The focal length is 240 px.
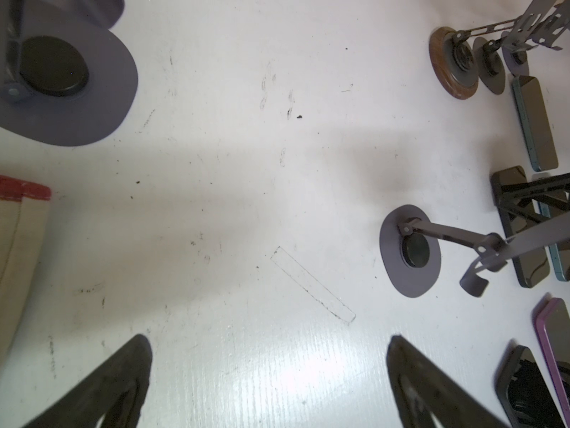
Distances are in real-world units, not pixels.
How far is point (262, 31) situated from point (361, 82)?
0.113 meters

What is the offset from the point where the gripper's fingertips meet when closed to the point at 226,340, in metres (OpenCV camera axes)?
(-0.033, 0.029, 0.066)

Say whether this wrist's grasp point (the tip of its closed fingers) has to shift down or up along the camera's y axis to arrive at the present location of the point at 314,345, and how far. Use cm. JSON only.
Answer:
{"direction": "down", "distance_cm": 4.6}

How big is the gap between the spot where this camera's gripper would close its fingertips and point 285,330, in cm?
9.1

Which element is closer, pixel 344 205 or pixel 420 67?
pixel 344 205

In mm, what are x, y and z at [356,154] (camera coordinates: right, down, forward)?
(69, -54, 240)

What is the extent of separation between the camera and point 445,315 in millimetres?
263

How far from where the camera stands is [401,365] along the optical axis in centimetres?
8.6

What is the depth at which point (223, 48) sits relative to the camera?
19.1 cm

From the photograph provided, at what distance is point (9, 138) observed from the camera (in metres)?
0.122

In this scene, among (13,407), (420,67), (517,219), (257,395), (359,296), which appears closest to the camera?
(13,407)

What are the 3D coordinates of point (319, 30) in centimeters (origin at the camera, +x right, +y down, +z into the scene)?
(3.4, -17.2, 24.2)

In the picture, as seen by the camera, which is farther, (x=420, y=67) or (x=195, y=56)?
(x=420, y=67)

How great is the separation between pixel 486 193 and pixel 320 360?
12.18 inches

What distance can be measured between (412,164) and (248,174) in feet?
0.638

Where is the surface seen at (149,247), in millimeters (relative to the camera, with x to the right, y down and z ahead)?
(-87, 20, 146)

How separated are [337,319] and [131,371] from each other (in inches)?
6.25

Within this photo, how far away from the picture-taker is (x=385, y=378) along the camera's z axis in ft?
0.706

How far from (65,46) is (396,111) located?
0.295 m

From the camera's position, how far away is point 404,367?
8.4 centimetres

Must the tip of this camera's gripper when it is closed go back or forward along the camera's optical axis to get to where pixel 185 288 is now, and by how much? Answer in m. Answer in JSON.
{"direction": "forward", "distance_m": 0.059}

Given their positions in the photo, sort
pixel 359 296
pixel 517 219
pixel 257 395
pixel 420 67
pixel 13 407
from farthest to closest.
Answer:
pixel 517 219 > pixel 420 67 > pixel 359 296 > pixel 257 395 > pixel 13 407

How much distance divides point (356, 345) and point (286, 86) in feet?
0.716

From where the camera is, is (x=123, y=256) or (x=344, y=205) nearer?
(x=123, y=256)

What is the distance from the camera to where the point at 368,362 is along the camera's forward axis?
210 millimetres

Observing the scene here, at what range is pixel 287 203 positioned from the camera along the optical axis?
0.644 feet

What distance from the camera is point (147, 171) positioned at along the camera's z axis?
0.498 feet
